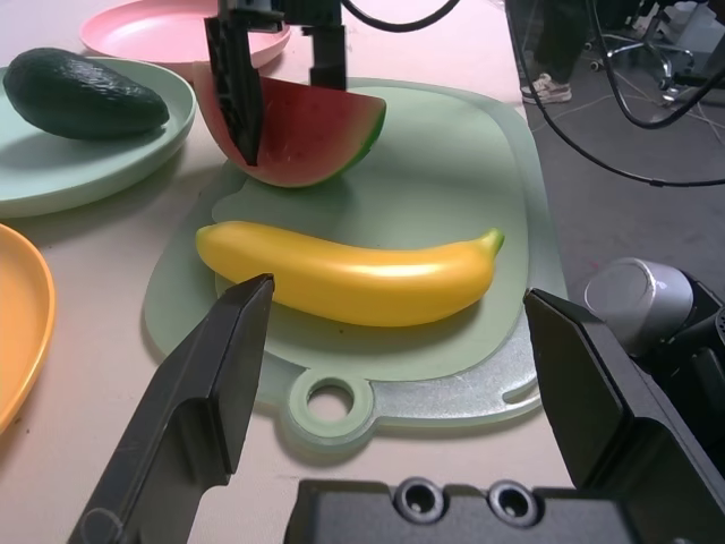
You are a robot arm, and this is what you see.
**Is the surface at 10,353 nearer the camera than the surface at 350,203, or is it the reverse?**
surface at 10,353

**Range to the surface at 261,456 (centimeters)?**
16.9

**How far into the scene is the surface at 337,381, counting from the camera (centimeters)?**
18.6

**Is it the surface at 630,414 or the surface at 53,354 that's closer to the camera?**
surface at 630,414

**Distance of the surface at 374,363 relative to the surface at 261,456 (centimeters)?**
5.9

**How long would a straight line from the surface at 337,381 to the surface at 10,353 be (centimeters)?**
14.1

